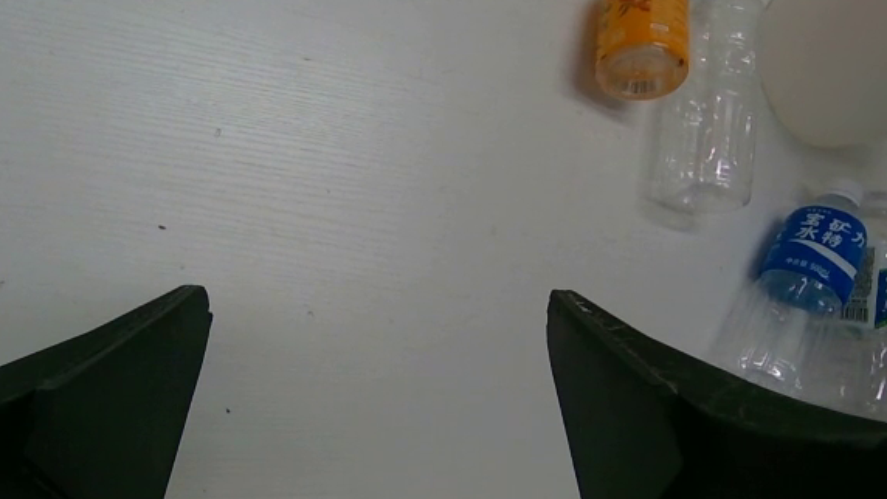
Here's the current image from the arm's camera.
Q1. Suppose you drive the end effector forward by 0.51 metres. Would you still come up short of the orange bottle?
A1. nope

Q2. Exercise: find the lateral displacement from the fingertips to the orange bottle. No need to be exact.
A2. 0.17 metres to the right

